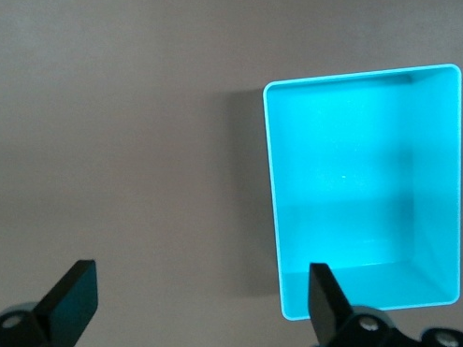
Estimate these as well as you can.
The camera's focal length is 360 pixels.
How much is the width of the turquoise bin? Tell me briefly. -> roughly 9.8 inches
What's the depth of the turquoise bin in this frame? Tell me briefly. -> The turquoise bin sits about 21.2 inches away.
